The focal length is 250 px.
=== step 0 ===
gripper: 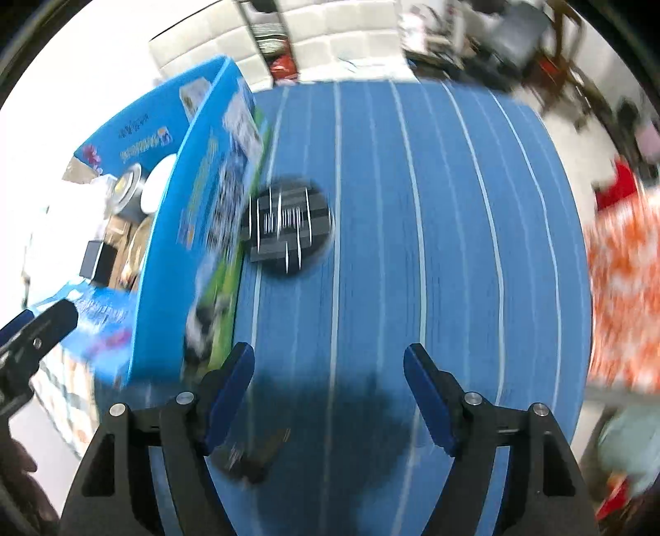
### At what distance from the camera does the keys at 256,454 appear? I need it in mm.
179 mm

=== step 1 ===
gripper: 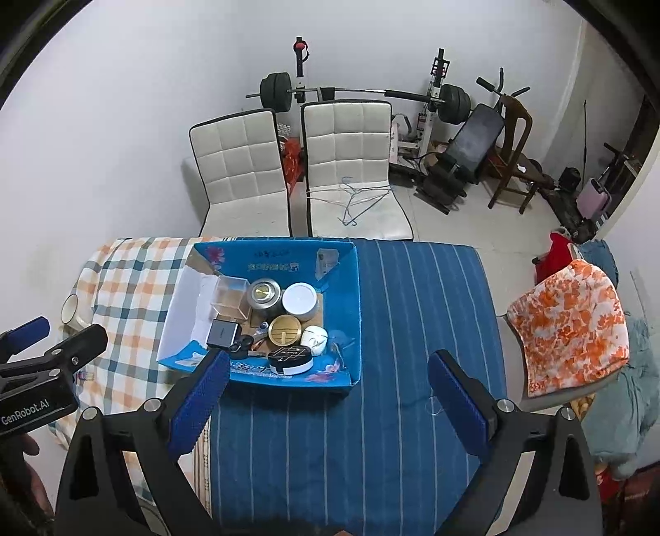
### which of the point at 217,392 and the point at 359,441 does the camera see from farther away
the point at 359,441

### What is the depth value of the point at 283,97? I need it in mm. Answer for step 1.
1392 mm

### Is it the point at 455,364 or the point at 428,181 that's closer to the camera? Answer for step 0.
the point at 455,364

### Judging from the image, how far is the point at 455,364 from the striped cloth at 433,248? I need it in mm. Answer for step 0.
93 mm

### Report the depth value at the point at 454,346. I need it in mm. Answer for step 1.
457 mm

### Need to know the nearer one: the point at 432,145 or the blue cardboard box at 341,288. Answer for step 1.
the blue cardboard box at 341,288

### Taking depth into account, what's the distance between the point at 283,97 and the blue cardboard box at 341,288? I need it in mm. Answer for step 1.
1610 mm

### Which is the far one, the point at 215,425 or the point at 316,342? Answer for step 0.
the point at 316,342

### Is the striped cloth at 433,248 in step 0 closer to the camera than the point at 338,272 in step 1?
yes

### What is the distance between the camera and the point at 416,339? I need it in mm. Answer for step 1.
469 mm

